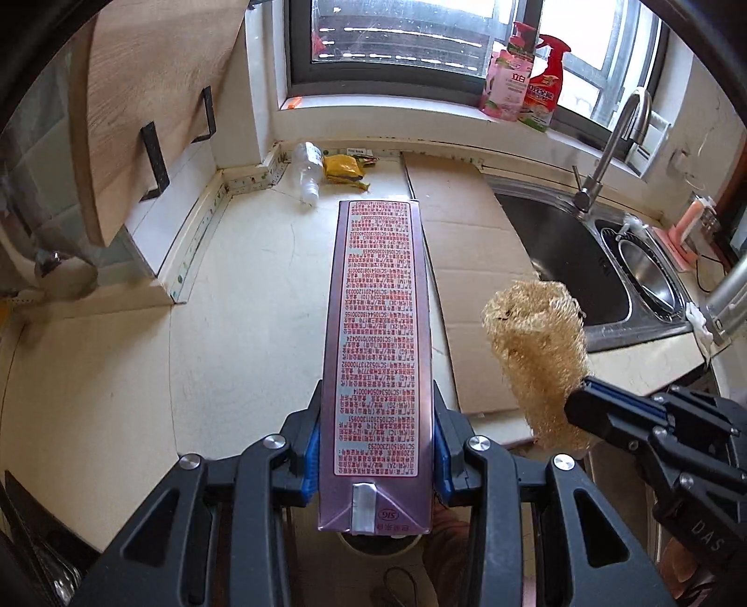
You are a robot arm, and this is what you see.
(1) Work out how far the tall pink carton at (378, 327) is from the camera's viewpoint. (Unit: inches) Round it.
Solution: about 4 in
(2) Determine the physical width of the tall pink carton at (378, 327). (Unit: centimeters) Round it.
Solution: about 4 cm
